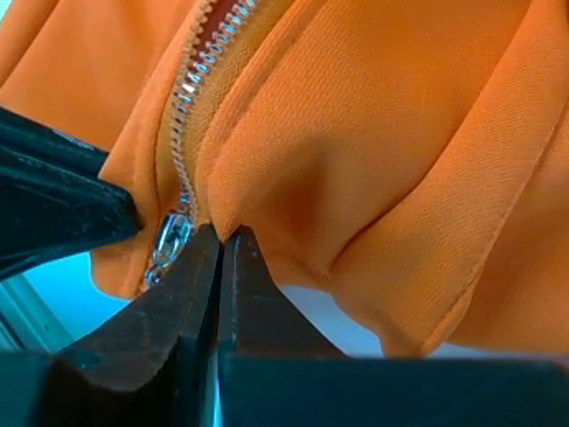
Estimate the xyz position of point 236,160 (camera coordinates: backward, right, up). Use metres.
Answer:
(-0.139, -0.010, 0.011)

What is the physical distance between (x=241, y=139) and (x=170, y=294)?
0.048 meters

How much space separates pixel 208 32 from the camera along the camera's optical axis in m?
0.146

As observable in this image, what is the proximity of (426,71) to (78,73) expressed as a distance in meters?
0.203

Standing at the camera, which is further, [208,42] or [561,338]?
[561,338]

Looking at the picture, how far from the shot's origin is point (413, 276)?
0.160 metres

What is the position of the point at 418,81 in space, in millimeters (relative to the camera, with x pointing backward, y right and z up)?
(-154, 32, 32)

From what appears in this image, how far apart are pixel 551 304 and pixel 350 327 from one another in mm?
70

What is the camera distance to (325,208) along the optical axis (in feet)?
0.509

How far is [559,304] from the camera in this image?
182mm

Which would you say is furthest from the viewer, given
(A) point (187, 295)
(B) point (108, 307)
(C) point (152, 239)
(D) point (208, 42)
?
(B) point (108, 307)

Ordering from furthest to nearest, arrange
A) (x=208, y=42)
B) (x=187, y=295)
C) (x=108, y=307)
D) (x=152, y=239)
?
(x=108, y=307)
(x=152, y=239)
(x=208, y=42)
(x=187, y=295)

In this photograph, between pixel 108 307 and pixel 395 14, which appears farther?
pixel 108 307

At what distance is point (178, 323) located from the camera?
0.090 metres

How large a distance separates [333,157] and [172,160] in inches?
1.52

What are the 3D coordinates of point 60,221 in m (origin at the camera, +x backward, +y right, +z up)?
(-0.164, -0.058, -0.002)

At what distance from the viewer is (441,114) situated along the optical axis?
156 millimetres

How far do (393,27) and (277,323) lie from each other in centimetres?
8.9

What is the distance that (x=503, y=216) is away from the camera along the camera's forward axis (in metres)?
0.154

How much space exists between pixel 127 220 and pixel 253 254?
0.165ft

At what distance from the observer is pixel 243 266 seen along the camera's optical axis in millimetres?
117

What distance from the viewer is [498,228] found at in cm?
15.4

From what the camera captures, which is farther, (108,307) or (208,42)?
(108,307)
